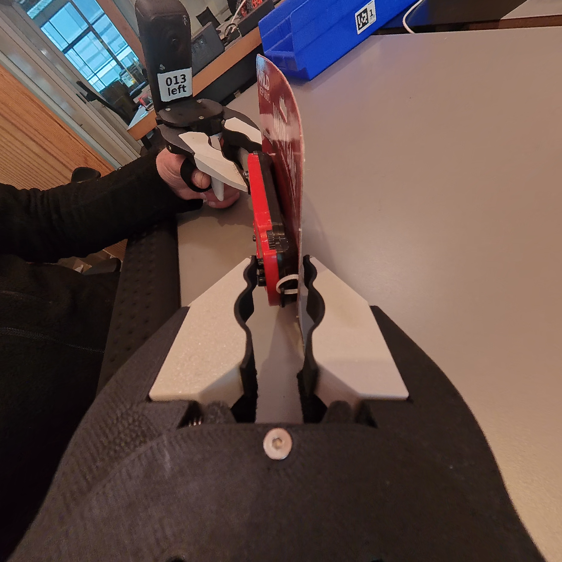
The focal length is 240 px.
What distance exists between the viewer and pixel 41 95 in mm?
3108

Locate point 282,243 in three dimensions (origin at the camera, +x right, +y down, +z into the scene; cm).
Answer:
(0.1, -2.1, 13.3)

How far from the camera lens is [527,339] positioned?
12.8 centimetres

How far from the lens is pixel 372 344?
77 millimetres

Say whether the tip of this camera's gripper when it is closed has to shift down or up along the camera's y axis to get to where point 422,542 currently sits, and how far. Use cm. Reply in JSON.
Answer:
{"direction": "down", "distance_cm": 5.7}

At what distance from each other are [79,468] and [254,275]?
0.089 m

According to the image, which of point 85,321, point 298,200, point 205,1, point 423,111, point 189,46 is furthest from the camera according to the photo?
point 205,1

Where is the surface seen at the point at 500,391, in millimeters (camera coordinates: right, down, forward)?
(113, 57, 122)

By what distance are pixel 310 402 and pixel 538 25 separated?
471mm

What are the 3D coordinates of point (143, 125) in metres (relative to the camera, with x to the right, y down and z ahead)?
(-0.393, -0.444, 0.674)

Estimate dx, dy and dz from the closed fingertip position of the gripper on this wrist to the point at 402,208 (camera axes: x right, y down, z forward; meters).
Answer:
(0.108, -0.050, 0.059)

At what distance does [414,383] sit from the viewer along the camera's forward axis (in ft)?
0.216

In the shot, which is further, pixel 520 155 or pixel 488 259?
pixel 520 155

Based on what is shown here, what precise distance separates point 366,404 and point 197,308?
0.217ft

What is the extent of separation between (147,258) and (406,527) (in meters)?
0.376

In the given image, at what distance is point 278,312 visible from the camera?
0.699 ft

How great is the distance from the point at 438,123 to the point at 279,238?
0.248 meters

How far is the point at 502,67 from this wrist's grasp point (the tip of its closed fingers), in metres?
0.331

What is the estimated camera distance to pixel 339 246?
0.725ft

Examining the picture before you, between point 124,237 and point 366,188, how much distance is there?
1.302 ft

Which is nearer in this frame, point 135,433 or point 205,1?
point 135,433

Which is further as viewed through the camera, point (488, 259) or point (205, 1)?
point (205, 1)

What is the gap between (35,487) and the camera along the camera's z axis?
23.0 centimetres

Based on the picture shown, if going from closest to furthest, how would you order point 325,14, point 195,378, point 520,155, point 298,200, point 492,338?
point 195,378 < point 298,200 < point 492,338 < point 520,155 < point 325,14

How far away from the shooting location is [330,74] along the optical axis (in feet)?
1.512

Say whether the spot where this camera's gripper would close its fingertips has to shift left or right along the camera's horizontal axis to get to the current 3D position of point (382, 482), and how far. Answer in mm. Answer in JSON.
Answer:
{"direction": "right", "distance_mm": 18}

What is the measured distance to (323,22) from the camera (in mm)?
428
